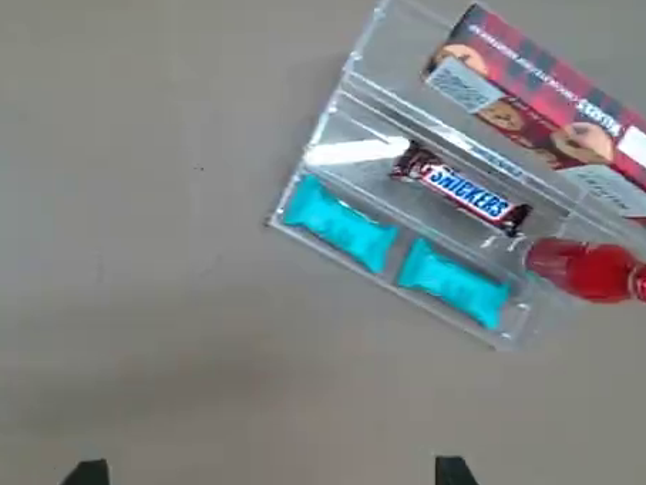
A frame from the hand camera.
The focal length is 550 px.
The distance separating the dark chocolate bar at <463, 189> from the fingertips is 432mm.
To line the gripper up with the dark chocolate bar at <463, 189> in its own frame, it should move 158mm to the right and 85mm up.
